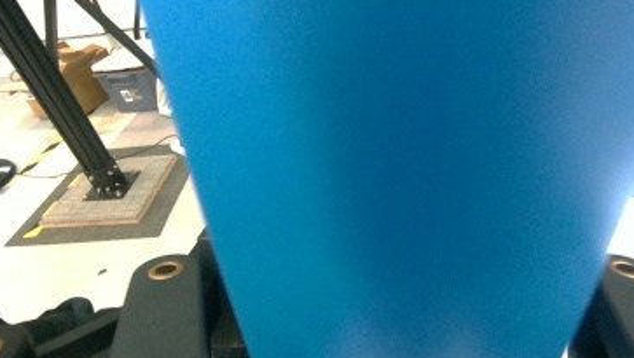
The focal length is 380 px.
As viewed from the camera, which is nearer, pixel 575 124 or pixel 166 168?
pixel 575 124

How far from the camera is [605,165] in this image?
1.69 inches

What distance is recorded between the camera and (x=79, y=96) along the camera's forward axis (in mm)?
2219

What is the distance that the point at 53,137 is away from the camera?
213.2 centimetres

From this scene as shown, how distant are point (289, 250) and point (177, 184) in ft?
5.39

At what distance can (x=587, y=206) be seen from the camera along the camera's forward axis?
0.05 metres

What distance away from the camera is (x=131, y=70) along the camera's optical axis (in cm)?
204.6

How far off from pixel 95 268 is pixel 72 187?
1.825ft

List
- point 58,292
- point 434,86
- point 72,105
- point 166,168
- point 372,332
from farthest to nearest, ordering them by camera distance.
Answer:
point 166,168 → point 72,105 → point 58,292 → point 372,332 → point 434,86

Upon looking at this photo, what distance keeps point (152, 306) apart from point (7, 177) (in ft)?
7.34

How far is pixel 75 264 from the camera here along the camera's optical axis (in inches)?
51.79

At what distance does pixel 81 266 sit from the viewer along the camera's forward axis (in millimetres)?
1302

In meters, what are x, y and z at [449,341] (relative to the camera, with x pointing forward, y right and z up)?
(0.059, 0.021, -0.026)

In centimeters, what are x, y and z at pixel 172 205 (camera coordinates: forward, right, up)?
(148.6, -55.2, -10.1)

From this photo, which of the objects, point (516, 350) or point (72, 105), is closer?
point (516, 350)

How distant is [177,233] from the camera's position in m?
1.36

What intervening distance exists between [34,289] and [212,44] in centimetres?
155.2
